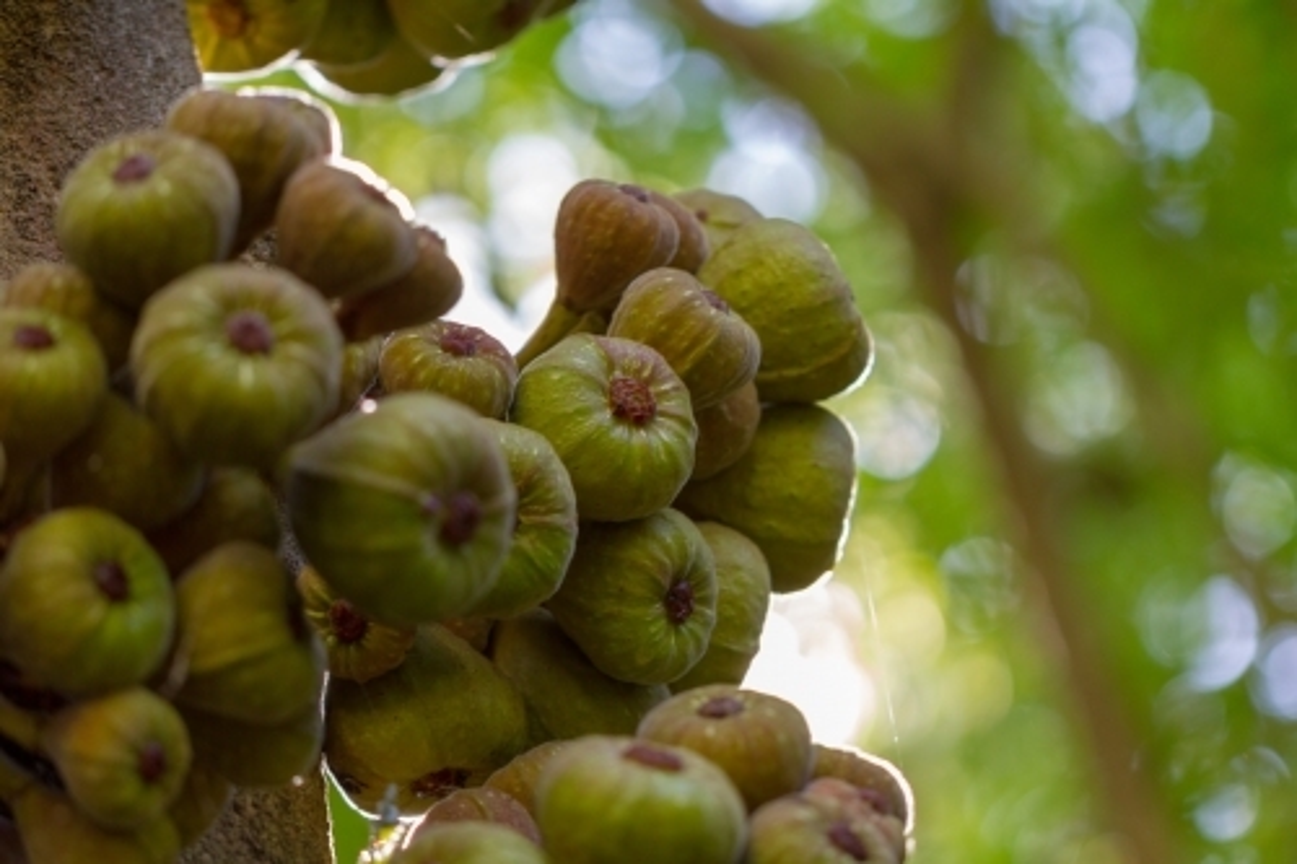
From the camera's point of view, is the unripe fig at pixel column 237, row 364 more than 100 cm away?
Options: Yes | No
No
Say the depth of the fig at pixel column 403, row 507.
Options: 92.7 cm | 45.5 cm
45.5 cm
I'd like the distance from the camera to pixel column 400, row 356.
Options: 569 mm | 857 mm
569 mm
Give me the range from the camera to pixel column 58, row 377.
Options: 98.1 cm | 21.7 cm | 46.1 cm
46.1 cm
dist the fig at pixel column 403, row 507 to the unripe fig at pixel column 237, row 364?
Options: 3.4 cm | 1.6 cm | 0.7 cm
3.4 cm
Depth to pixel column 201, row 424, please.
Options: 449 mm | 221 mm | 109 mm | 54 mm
449 mm
